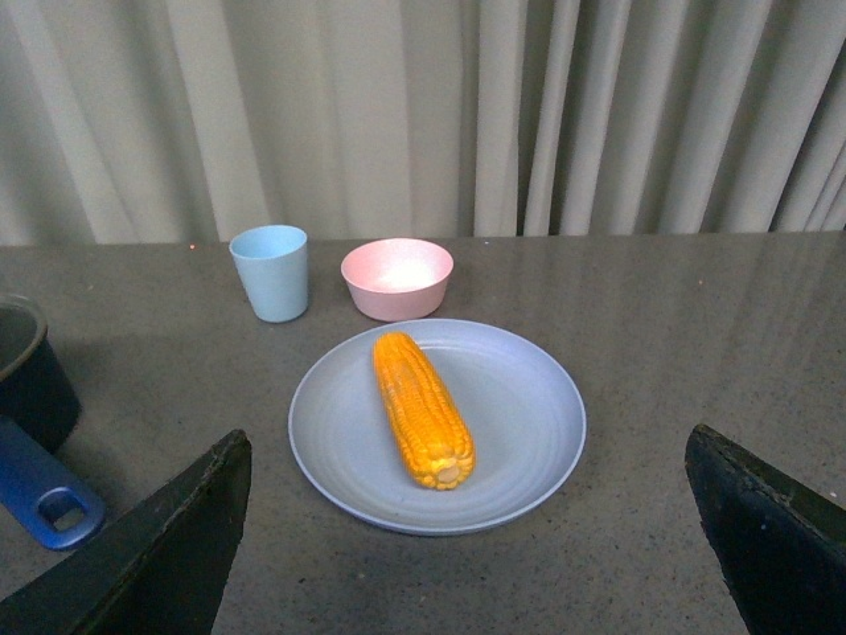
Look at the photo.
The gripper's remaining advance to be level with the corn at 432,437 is 18.9 cm.
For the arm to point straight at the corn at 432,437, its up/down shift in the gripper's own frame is 17.1 cm down.
